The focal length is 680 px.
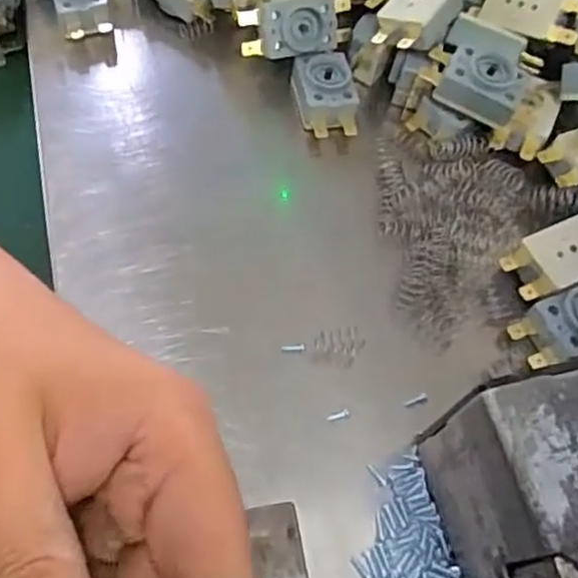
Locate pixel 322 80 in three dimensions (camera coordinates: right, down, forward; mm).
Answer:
(16, -105, 332)

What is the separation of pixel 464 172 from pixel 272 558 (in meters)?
0.189

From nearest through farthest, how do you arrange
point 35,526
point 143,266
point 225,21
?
1. point 35,526
2. point 143,266
3. point 225,21

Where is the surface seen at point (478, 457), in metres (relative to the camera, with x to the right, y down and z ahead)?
(0.058, 0.051, 0.217)

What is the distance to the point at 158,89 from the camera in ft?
1.114

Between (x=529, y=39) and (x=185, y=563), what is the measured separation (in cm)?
28.6

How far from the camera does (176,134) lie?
0.330m

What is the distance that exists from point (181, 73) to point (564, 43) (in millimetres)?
190

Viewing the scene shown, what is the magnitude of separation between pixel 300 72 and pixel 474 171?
9.9cm

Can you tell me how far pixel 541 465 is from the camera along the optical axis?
0.639ft

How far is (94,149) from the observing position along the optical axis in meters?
0.319

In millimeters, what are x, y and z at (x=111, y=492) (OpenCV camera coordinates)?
(-42, 47, 163)

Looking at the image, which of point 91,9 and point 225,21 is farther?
point 225,21

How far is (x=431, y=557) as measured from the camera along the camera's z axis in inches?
10.02

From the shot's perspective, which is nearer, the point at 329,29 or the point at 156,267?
the point at 156,267

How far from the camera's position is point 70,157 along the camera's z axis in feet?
1.035

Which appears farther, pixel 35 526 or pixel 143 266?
pixel 143 266

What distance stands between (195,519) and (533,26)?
28.2 cm

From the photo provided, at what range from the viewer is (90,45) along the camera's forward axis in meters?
0.350

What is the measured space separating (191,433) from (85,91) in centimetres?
23.2

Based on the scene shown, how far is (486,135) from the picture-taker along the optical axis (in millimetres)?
329

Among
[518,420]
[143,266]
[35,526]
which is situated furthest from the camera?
[143,266]

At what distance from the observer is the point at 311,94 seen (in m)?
0.326
